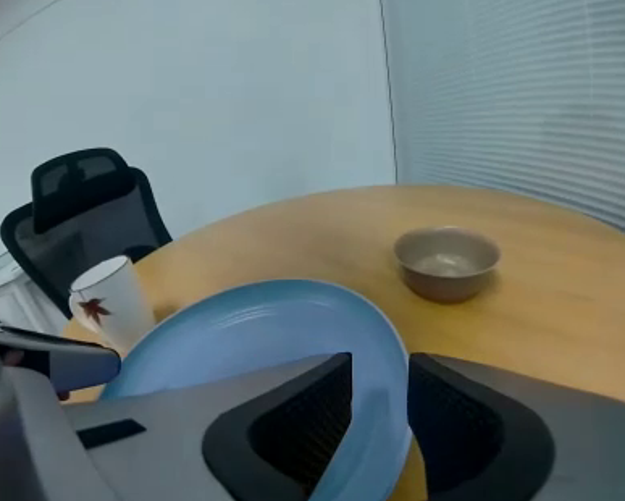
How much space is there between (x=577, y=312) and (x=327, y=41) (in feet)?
4.436

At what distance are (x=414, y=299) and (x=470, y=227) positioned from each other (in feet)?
0.640

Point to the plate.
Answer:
[243,315]

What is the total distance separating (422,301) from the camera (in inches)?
9.27

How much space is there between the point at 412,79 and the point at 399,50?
17.3 cm

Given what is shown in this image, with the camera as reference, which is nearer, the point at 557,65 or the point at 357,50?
the point at 557,65

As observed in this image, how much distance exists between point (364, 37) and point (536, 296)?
1.302 m

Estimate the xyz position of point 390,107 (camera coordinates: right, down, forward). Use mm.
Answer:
(344, -698, 1021)

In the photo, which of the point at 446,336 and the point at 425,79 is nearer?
the point at 446,336

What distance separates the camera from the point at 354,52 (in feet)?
3.127

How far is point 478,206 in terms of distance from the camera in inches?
15.45

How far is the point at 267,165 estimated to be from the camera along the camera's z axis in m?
1.192

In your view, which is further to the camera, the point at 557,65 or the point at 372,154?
the point at 372,154

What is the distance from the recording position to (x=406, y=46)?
76.1 centimetres

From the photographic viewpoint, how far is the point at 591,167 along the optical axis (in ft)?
0.888

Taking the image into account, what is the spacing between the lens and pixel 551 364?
12.3 centimetres

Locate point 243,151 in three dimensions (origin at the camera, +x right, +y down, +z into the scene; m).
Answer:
(-0.355, -0.474, 1.167)

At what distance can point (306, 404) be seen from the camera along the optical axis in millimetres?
76
